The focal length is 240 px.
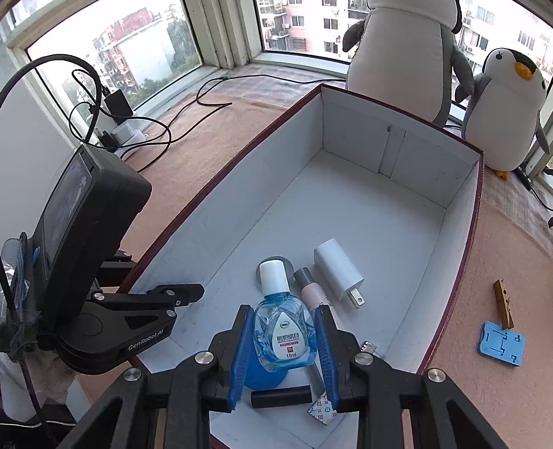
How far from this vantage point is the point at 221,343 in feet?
0.273

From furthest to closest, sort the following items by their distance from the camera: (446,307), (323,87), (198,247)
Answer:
(323,87), (198,247), (446,307)

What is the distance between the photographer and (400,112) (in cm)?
20.4

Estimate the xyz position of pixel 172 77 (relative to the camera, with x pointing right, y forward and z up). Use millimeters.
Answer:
(-256, 485, 370)

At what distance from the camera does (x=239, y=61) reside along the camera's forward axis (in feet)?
1.727

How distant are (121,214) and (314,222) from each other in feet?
0.670

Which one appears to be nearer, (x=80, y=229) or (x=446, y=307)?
(x=80, y=229)

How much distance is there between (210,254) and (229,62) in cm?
54.9

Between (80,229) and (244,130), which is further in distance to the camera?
(244,130)

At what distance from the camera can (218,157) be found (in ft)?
1.123

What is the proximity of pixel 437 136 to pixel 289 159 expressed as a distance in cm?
16.2

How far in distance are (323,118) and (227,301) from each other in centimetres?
23.8

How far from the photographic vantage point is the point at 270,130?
208 mm

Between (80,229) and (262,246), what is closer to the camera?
(80,229)

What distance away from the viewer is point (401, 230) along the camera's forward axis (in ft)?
0.804

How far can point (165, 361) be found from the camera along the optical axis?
14.6cm

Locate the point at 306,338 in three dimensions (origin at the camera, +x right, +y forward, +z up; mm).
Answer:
(14, 107, -54)

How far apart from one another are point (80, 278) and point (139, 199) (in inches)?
1.82

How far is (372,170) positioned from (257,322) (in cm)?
25.1

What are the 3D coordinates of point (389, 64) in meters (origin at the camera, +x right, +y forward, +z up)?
(0.158, 0.267, 0.237)

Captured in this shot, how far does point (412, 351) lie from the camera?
122 millimetres

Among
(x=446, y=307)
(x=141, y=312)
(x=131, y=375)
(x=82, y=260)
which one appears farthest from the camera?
(x=141, y=312)

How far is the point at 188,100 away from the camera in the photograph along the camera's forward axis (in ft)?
1.535
